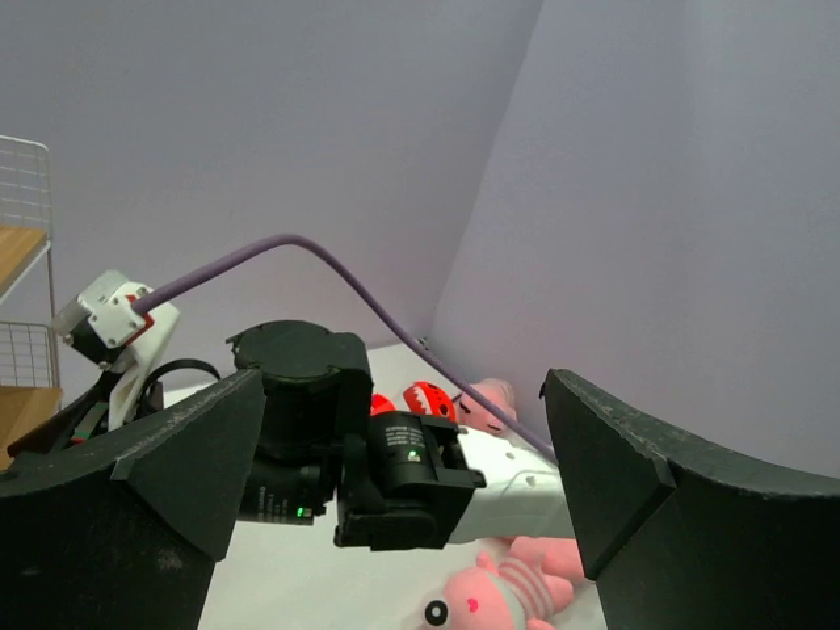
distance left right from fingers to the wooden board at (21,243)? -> 11.5 inches to the left.
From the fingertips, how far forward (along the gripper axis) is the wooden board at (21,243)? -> Approximately 8.0 inches.
